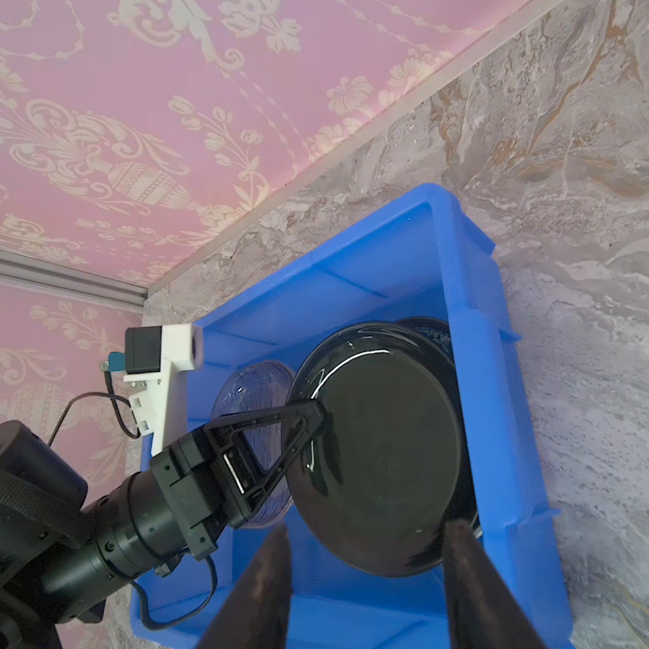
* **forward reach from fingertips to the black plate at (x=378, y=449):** 15.7cm
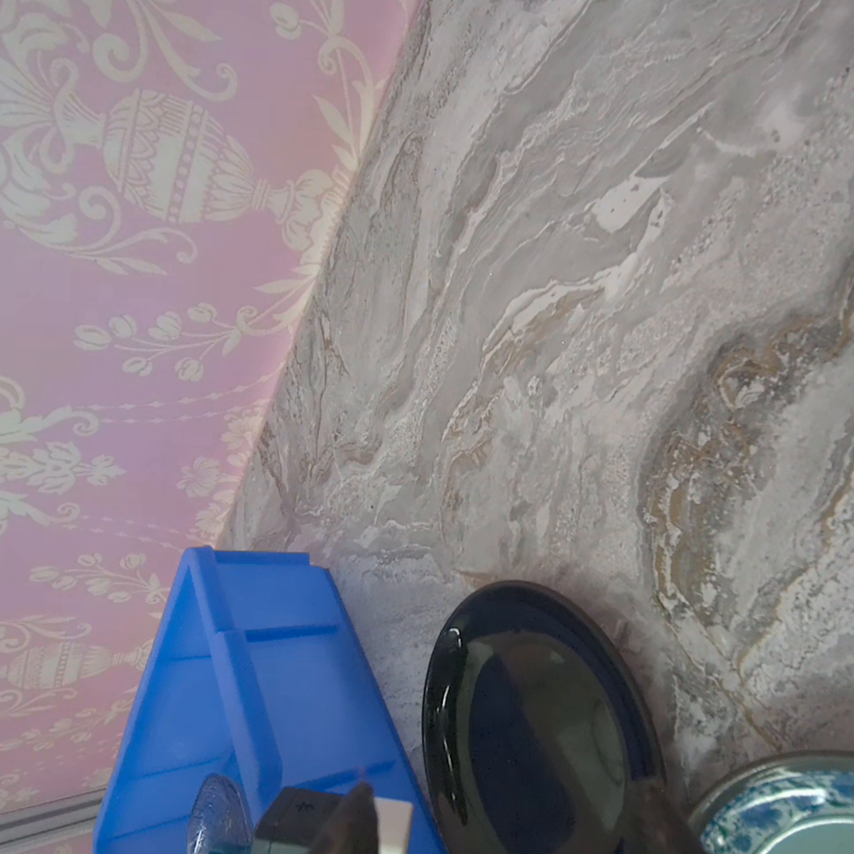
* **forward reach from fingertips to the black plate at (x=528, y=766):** 13.7cm
